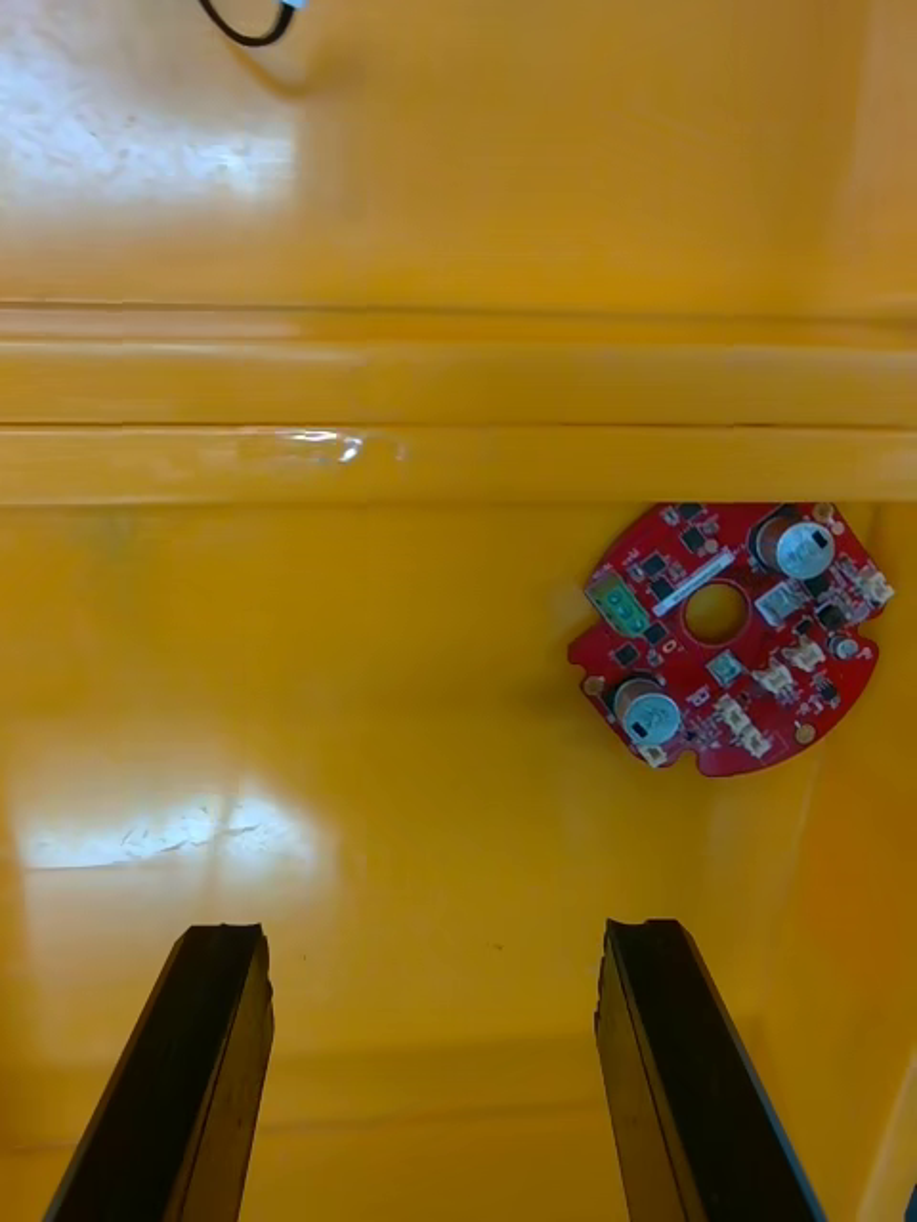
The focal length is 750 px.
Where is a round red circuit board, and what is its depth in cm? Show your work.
Pixel: (730, 638)
Endpoints: (573, 642), (866, 638)
Size in the image = √((866 − 573)² + (642 − 638)²) = 293 px
Physical size ≈ 9.0 cm
Distance from the camera = focal length × physical size ÷ size in the image = 750 × 9.0 ÷ 293 = 23.0 cm
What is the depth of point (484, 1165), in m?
0.295
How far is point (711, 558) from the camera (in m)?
0.221
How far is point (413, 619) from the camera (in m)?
0.224
